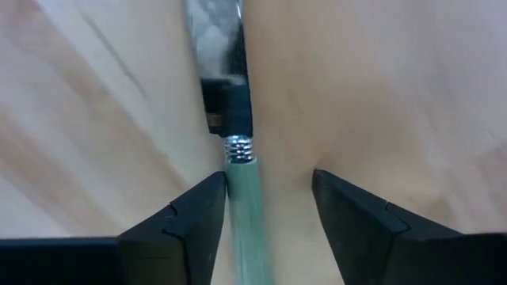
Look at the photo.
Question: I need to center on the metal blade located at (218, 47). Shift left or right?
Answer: left

